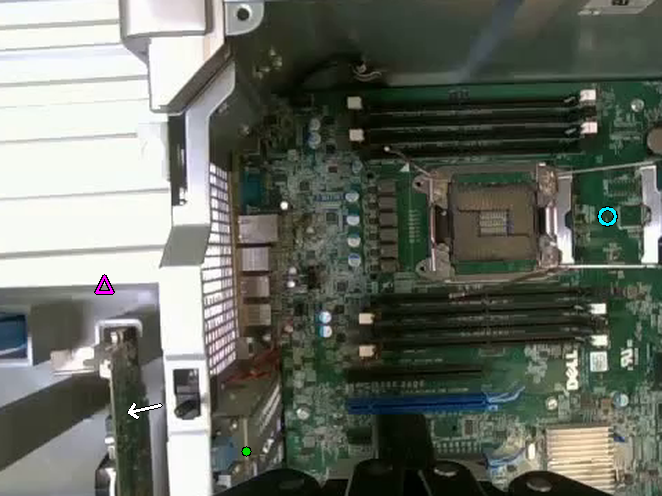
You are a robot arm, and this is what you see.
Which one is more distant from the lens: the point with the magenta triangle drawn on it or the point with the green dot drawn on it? From the camera's viewpoint, the farther of the point with the magenta triangle drawn on it and the point with the green dot drawn on it is the point with the magenta triangle drawn on it.
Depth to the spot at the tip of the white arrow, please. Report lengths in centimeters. The depth of the spot at the tip of the white arrow is 32.5 cm.
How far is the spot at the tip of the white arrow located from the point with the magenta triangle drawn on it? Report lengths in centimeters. The Euclidean distance from the spot at the tip of the white arrow to the point with the magenta triangle drawn on it measures 10.1 cm.
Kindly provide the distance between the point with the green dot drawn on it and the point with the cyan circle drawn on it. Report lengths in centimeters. The segment joining the point with the green dot drawn on it and the point with the cyan circle drawn on it has a length of 26.7 cm.
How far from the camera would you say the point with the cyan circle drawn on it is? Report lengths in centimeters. The scene depth at the point with the cyan circle drawn on it is 34.7 cm.
